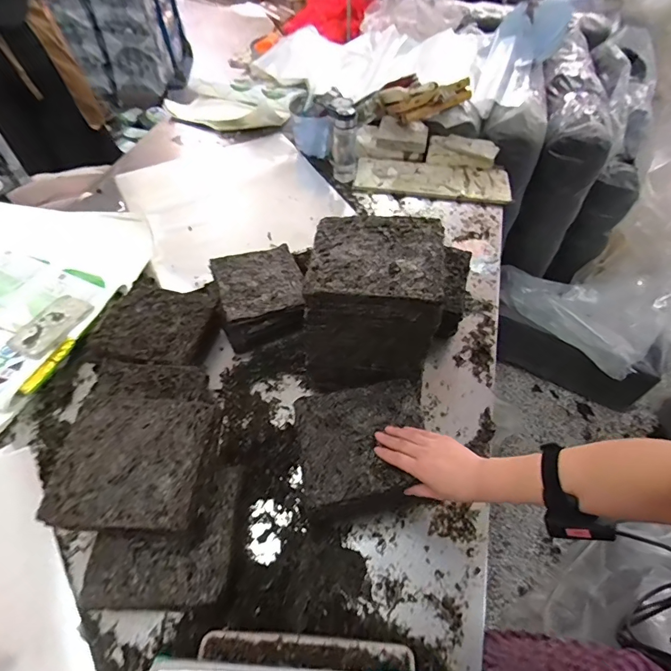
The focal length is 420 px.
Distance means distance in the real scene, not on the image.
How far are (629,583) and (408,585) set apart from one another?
854 millimetres

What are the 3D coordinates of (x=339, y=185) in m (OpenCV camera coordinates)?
(0.012, -0.453, 1.257)

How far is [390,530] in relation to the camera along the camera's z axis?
66.9cm

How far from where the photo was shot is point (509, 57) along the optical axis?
147.1cm

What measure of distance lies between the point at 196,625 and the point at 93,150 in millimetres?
1856

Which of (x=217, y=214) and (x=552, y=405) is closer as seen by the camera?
(x=217, y=214)

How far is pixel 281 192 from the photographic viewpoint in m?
1.19

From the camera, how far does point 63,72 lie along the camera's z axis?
154.2 centimetres

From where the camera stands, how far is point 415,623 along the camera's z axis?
0.60m

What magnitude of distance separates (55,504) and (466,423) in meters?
0.67

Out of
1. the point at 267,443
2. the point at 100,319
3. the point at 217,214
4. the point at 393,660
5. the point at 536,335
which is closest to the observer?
the point at 393,660

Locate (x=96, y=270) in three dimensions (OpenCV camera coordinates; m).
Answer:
(-0.547, -0.148, 0.951)

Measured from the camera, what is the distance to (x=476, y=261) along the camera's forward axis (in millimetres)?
1063

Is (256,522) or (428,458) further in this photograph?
(256,522)

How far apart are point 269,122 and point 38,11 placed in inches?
35.42

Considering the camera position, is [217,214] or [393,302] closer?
[393,302]

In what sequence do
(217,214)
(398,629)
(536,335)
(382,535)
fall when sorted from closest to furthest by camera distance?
(398,629) → (382,535) → (217,214) → (536,335)

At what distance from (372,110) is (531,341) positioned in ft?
3.34

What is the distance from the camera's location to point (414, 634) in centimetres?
59.1

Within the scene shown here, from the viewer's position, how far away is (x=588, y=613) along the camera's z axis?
1138mm

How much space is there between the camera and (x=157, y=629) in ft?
1.93

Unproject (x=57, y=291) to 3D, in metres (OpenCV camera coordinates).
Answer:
(-0.613, -0.098, 0.916)

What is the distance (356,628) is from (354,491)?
19.5cm
